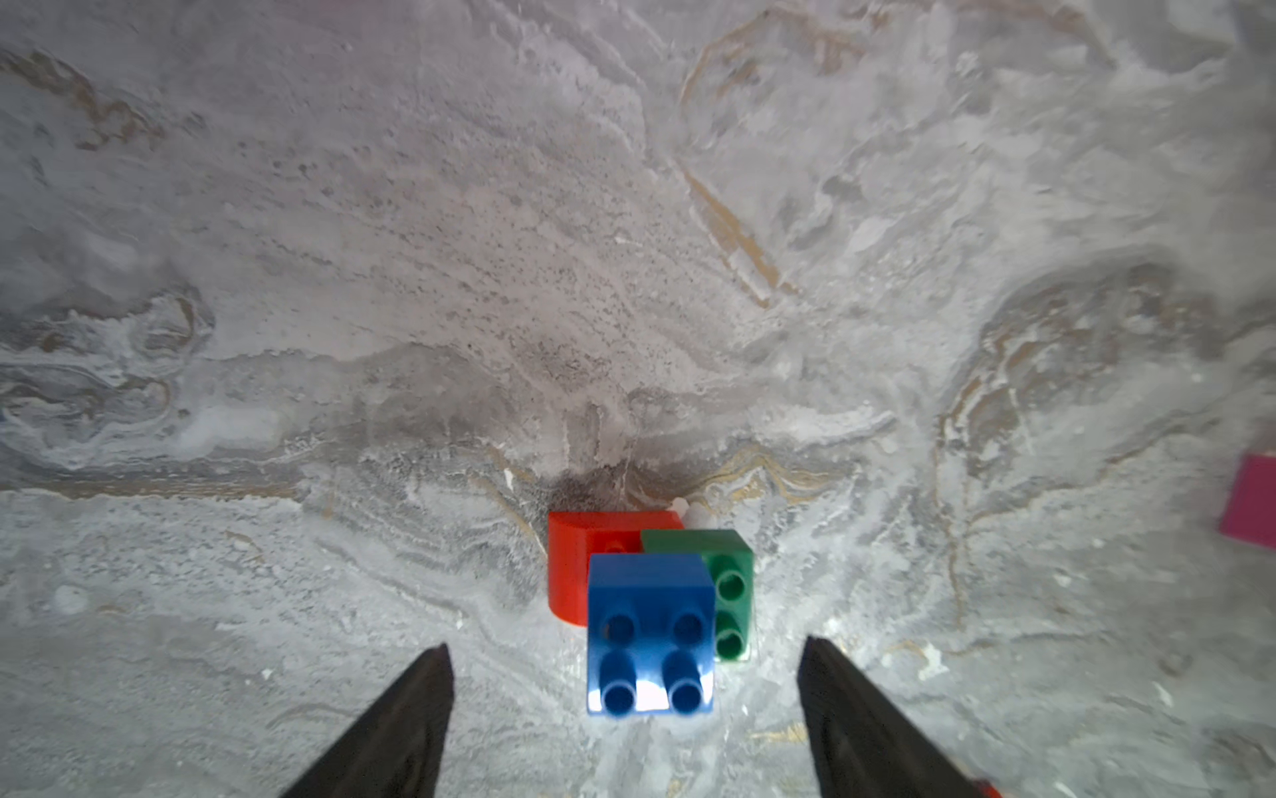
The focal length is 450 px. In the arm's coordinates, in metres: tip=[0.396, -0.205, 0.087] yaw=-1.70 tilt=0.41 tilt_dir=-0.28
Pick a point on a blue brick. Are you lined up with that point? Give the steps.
Blue brick: at (650, 634)
Spot straight below the gripper: (623, 631)
Gap right in the image ≈ 0.006 m
Gap up in the image ≈ -0.002 m
Image right, in the arm's axes = (cos(yaw), sin(yaw)) = (cos(-1.70), sin(-1.70)) = (-0.129, -0.992)
Image up, in the arm's axes = (-sin(yaw), cos(yaw)) = (0.992, -0.129)
Move = gap right × image right + gap up × image up = 0.006 × (-0.129, -0.992) + (-0.002) × (0.992, -0.129) = (-0.003, -0.006) m
Goal = tip + move = (0.396, -0.205) + (-0.003, -0.006) = (0.393, -0.211) m
Length of the move = √((-0.003)² + (-0.006)²) = 0.007 m
Lined up (within 0.02 m)? 0.007 < 0.02, so yes
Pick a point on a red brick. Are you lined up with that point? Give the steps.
Red brick: at (569, 567)
Spot straight below the gripper: (623, 631)
Gap right in the image ≈ -0.015 m
Gap up in the image ≈ -0.001 m
Image right, in the arm's axes = (cos(yaw), sin(yaw)) = (cos(-1.70), sin(-1.70)) = (-0.129, -0.992)
Image up, in the arm's axes = (-sin(yaw), cos(yaw)) = (0.992, -0.129)
Move = gap right × image right + gap up × image up = -0.015 × (-0.129, -0.992) + (-0.001) × (0.992, -0.129) = (0.001, 0.015) m
Goal = tip + move = (0.396, -0.205) + (0.001, 0.015) = (0.397, -0.190) m
Length of the move = √(0.001² + 0.015²) = 0.015 m
Lined up (within 0.02 m)? 0.015 < 0.02, so yes
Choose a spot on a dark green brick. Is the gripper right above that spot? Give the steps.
Dark green brick: at (731, 587)
Spot straight below the gripper: (623, 631)
Gap right in the image ≈ 0.032 m
Gap up in the image ≈ -0.001 m
Image right, in the arm's axes = (cos(yaw), sin(yaw)) = (cos(-1.70), sin(-1.70)) = (-0.129, -0.992)
Image up, in the arm's axes = (-sin(yaw), cos(yaw)) = (0.992, -0.129)
Move = gap right × image right + gap up × image up = 0.032 × (-0.129, -0.992) + (-0.001) × (0.992, -0.129) = (-0.005, -0.032) m
Goal = tip + move = (0.396, -0.205) + (-0.005, -0.032) = (0.391, -0.237) m
Length of the move = √((-0.005)² + (-0.032)²) = 0.032 m
Lined up (within 0.02 m)? 0.032 ≥ 0.02, so no
